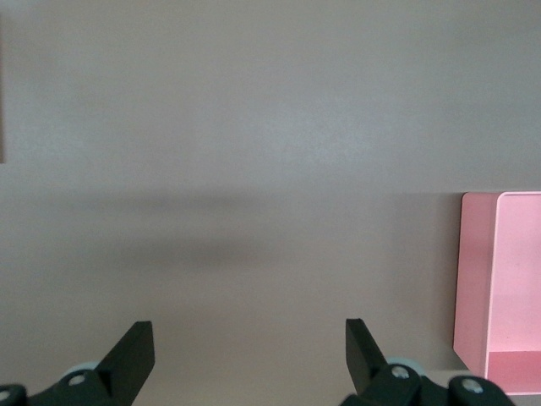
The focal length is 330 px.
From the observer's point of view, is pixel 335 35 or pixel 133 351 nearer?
pixel 133 351

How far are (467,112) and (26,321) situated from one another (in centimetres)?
85.4

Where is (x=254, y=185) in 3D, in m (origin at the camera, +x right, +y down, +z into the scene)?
(-0.030, -0.032, 0.561)

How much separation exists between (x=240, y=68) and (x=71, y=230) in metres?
0.400

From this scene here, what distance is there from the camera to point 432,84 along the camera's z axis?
54.7 cm

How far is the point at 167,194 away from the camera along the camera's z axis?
0.559 meters

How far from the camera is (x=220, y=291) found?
0.580 m

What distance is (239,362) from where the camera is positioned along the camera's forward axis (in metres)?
0.595

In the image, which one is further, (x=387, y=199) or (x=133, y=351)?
(x=387, y=199)

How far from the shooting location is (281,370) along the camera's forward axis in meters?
0.599

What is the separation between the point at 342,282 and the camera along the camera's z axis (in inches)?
22.97

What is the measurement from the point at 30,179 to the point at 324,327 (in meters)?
0.571

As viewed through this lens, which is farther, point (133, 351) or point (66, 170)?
point (66, 170)

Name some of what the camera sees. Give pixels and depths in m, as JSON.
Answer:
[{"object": "smooth pink bin", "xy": [503, 288], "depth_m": 0.587}]

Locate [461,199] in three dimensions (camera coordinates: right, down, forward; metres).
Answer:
(0.333, -0.009, 0.571)

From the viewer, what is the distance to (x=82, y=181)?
0.553 m

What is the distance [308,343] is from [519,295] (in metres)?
0.393

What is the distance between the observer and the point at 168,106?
0.542m
